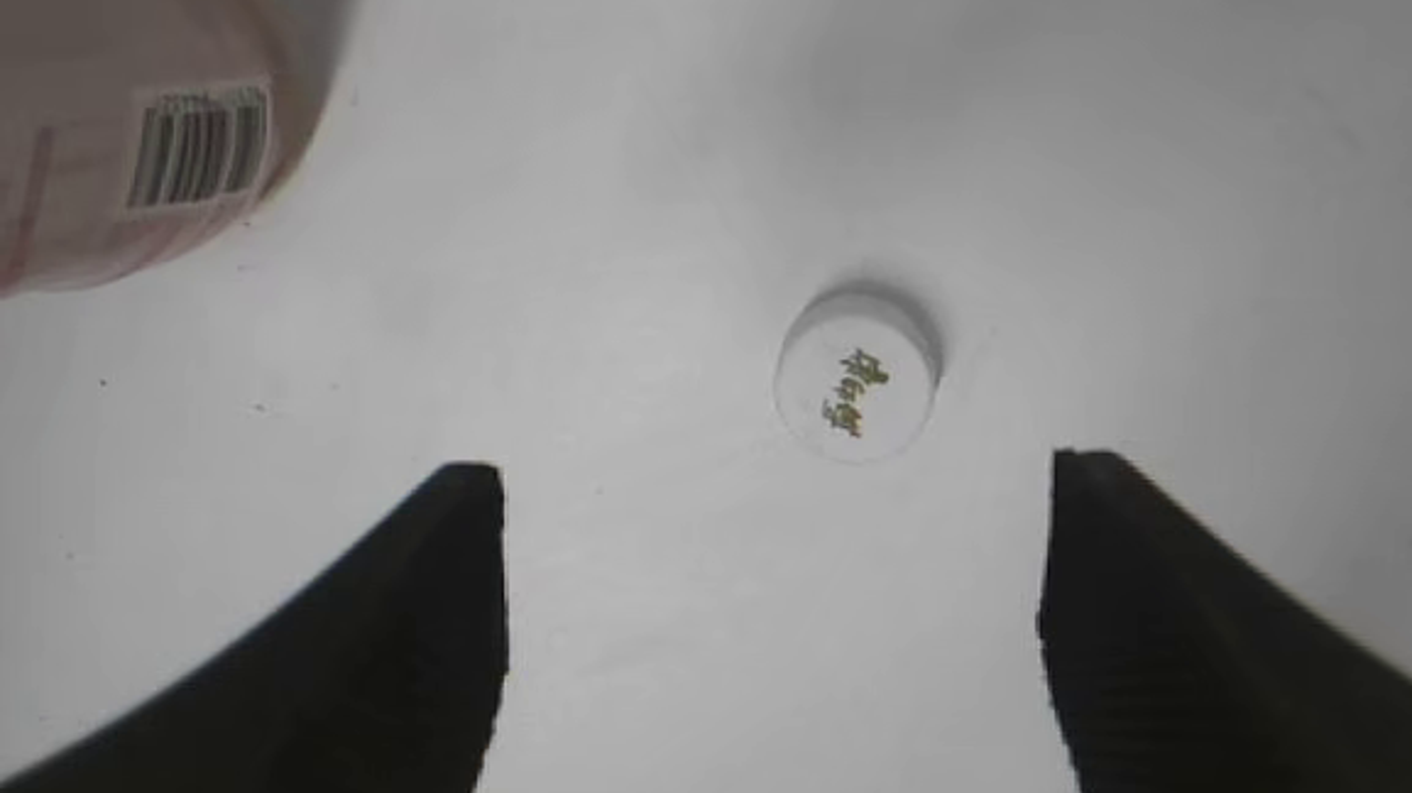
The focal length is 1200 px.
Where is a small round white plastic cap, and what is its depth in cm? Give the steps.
Position in the image: (857, 368)
Edges: (831, 455), (883, 300)
Apparent size = √((883 - 831)² + (455 - 300)²) = 163 px
True size ≈ 2.6 cm
Distance from the camera = focal length × true size / apparent size = 1200 × 2.6 / 163 = 19.1 cm
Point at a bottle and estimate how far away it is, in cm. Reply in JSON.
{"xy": [150, 91], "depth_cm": 16.8}
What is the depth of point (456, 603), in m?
0.104
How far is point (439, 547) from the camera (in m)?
0.099
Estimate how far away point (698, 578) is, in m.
0.214
